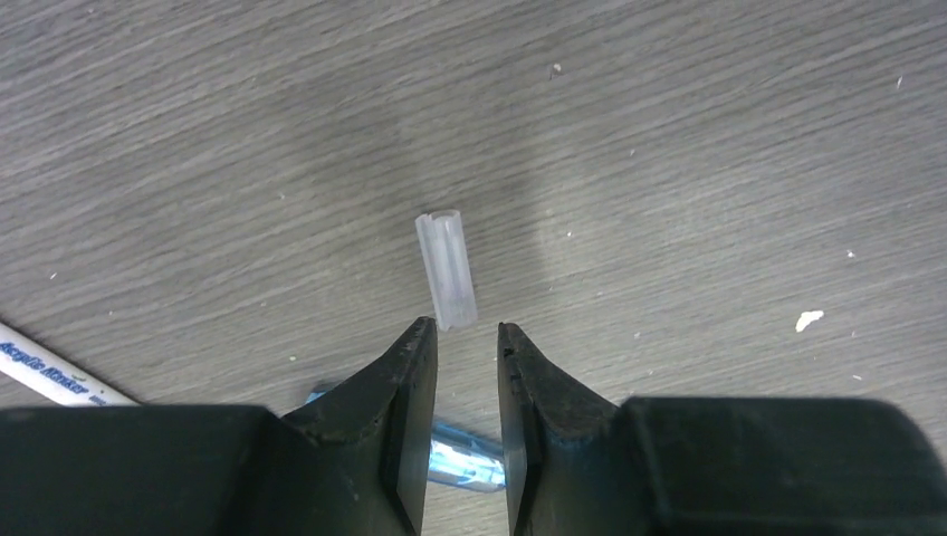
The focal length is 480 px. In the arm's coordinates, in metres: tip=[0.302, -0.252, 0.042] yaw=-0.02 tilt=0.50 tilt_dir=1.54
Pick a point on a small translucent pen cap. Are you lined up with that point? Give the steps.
Small translucent pen cap: at (439, 226)
Going straight down, the gripper lands at: (466, 301)
Gap right in the picture ≈ -0.009 m
Gap up in the picture ≈ 0.027 m
Picture right, in the arm's axes = (cos(yaw), sin(yaw)) = (cos(-0.02), sin(-0.02)) = (1.000, -0.020)
Picture up, in the arm's axes = (-sin(yaw), cos(yaw)) = (0.020, 1.000)
Move = gap right × picture right + gap up × picture up = -0.009 × (1.000, -0.020) + 0.027 × (0.020, 1.000) = (-0.008, 0.027) m
Target = tip + move = (0.302, -0.252) + (-0.008, 0.027) = (0.294, -0.225) m
Distance to move = √((-0.008)² + 0.027²) = 0.028 m
Lined up (within 0.02 m)? 0.028 ≥ 0.02, so no
